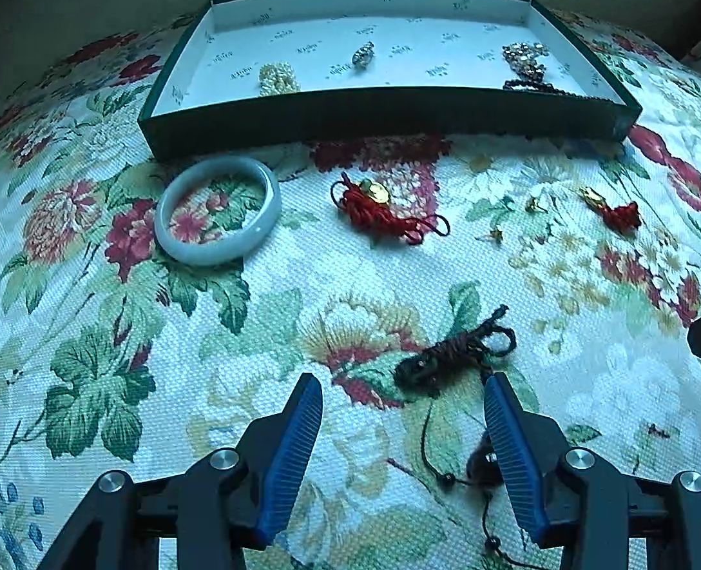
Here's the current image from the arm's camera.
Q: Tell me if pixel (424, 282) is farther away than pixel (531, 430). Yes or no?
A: Yes
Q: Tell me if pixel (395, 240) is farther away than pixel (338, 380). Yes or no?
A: Yes
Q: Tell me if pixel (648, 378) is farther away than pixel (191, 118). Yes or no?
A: No
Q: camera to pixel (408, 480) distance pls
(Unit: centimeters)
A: 13.7 cm
